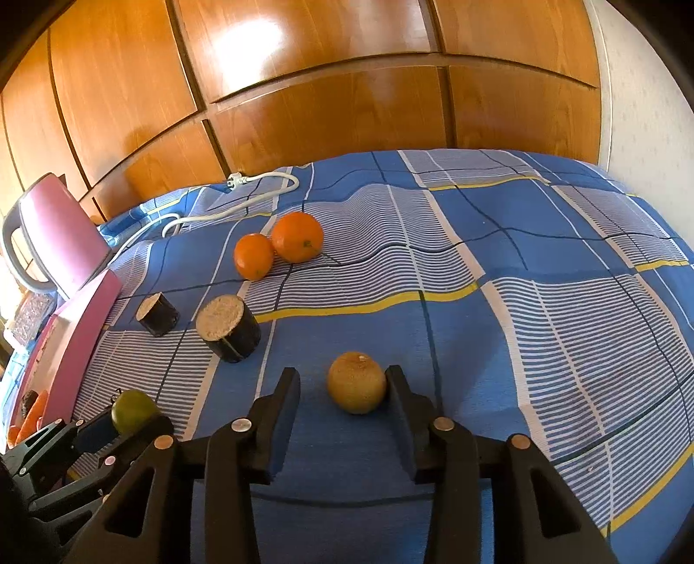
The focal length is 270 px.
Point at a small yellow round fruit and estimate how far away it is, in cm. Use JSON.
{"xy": [358, 384], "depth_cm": 10.6}
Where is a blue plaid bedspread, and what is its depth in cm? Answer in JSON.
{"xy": [528, 294], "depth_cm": 13.2}
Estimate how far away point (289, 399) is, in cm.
9.9
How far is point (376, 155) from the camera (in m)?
0.34
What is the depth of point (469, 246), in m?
0.18
